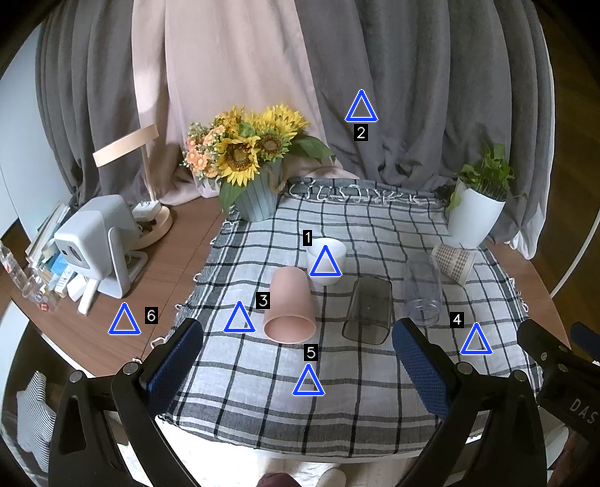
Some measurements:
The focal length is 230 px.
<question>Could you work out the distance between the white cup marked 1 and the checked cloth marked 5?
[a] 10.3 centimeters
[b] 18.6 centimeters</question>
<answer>b</answer>
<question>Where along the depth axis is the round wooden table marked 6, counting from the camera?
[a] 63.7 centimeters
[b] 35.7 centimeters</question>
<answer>b</answer>
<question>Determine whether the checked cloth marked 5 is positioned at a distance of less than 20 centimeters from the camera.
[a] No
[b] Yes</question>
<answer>a</answer>
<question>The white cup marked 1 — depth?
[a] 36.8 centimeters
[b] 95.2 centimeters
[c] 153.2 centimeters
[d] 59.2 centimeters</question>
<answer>a</answer>
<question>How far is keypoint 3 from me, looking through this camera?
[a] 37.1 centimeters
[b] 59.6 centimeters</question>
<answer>a</answer>
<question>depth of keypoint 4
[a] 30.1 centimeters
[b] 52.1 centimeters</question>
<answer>a</answer>
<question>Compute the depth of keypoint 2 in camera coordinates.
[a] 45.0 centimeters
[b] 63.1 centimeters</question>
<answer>a</answer>
